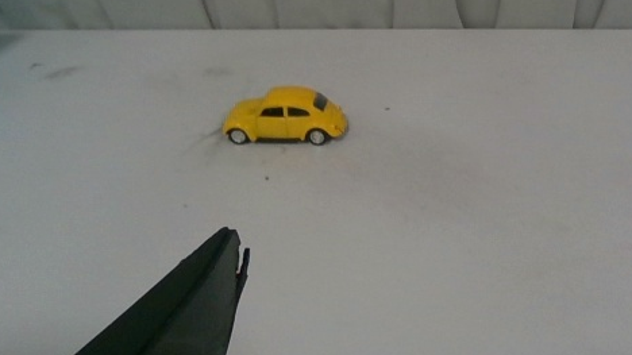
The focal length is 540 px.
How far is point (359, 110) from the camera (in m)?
0.62
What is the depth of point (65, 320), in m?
0.39
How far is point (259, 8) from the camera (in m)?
0.71
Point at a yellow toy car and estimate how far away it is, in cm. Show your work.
Position in the image: (291, 111)
Opposite edges: (230, 114), (345, 116)
Size in pixels = √((345 - 230)² + (116 - 114)²) = 115 px
Physical size ≈ 11.7 cm
Depth = focal length · physical size / size in pixels = 540 · 11.7 / 115 = 54.9 cm
